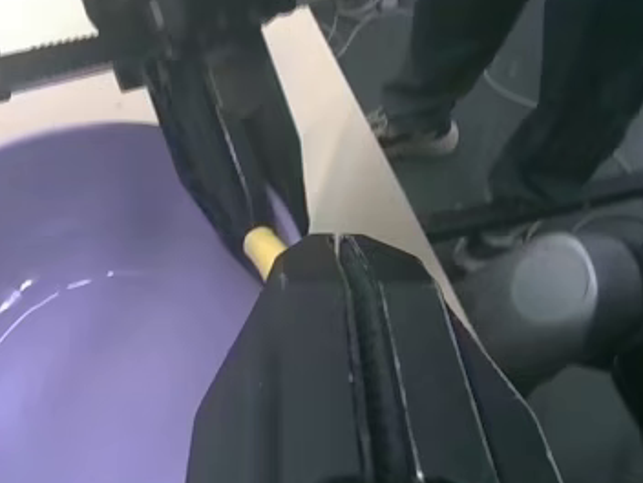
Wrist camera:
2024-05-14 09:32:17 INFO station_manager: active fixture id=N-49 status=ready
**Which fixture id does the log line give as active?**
The active fixture id is N-49.

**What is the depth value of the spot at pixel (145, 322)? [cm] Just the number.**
21.5

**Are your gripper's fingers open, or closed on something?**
Closed on something

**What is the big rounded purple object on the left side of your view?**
A purple bowl or basin

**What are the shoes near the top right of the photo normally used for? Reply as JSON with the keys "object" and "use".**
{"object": "shoes", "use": "worn on the feet to protect them when walking"}

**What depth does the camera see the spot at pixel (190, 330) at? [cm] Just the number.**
20.7

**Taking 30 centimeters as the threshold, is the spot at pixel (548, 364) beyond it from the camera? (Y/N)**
Y.

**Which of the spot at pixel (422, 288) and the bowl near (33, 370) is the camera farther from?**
bowl near (33, 370)

